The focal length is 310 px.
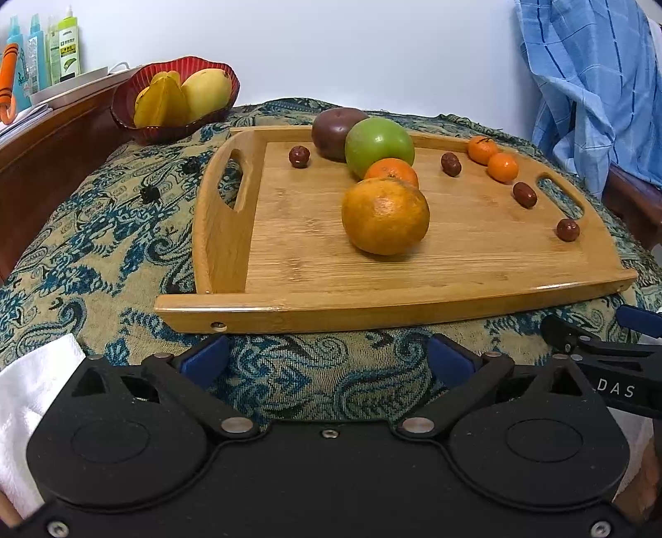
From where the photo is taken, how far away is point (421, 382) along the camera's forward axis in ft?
0.485

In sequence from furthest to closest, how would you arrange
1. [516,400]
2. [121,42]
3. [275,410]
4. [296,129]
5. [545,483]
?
1. [121,42]
2. [296,129]
3. [275,410]
4. [516,400]
5. [545,483]

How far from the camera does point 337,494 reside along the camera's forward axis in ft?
0.136

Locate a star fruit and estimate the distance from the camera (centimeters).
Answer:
[159, 104], 32.9 centimeters

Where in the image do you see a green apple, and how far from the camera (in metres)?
[379, 145], 0.226 metres

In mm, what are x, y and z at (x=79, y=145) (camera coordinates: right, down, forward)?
(-382, -177, 330)

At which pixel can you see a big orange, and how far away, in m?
(385, 215), 0.162 m

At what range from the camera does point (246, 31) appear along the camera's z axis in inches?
19.77

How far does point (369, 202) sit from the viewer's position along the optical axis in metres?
0.165

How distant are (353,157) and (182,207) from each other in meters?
0.147

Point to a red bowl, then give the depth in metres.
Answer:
(124, 120), 0.351 metres

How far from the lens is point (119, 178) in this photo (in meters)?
0.297

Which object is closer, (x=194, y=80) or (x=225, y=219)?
(x=225, y=219)

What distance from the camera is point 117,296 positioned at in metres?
0.167

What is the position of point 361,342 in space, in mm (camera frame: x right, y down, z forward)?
(17, 43, 160)

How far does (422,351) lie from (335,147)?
0.664 ft

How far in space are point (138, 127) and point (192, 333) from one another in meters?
0.363

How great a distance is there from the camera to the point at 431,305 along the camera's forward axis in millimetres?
151

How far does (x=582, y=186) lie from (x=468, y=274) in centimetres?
46.1

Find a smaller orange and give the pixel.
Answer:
(392, 171)

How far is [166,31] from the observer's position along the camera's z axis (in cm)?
46.6

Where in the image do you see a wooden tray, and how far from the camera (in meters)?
[414,306], 0.149 meters

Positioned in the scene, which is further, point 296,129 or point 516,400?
point 296,129
